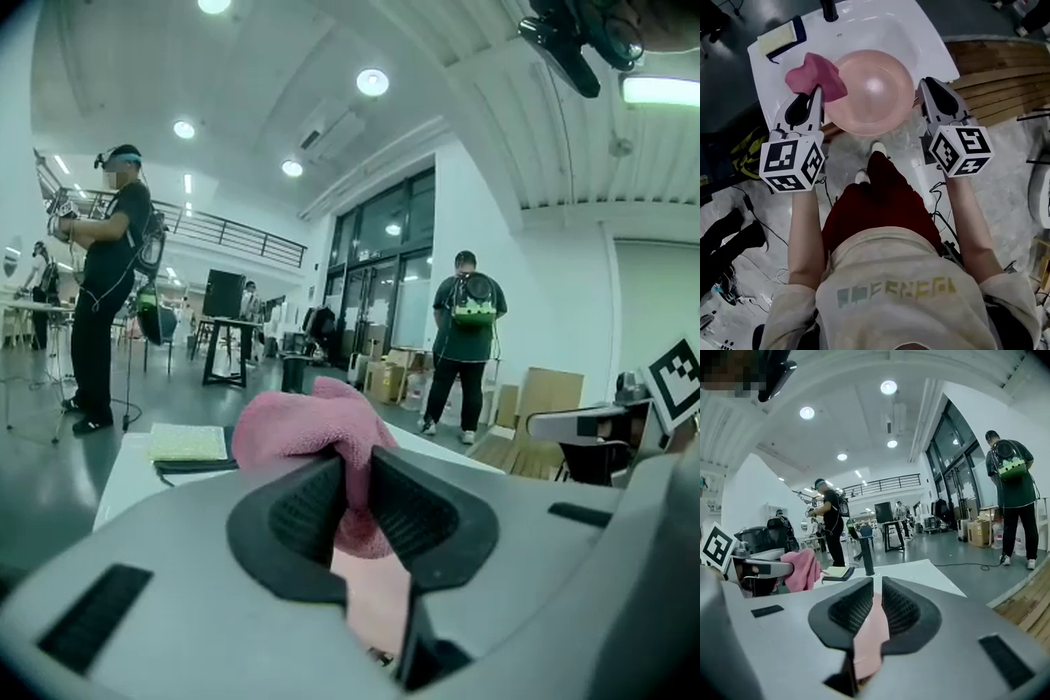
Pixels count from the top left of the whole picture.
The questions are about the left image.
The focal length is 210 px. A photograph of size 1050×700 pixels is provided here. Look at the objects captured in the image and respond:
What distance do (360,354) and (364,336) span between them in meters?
1.500

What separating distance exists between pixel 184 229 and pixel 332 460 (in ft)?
20.527

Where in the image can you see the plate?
(378,602)

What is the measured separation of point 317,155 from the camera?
392.9 centimetres

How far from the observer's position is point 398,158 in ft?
11.498

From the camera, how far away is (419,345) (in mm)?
3440

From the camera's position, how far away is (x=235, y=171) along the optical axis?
13.168 ft

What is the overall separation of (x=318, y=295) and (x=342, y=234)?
1933 millimetres

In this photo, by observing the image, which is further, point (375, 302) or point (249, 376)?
point (375, 302)

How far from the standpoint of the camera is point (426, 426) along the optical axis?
5.633ft

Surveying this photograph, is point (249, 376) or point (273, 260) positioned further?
point (273, 260)

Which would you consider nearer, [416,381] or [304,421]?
[304,421]

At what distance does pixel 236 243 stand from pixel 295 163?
255.9cm

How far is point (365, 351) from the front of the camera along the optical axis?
4388mm

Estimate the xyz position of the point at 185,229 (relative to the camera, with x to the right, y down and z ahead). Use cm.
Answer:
(-403.9, -293.5, 384.7)

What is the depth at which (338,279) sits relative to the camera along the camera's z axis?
542.6 cm

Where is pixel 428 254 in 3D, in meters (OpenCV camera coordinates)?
(1.429, -1.734, 3.435)

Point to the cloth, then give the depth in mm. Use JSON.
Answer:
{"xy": [308, 426], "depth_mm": 95}

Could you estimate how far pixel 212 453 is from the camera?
286mm
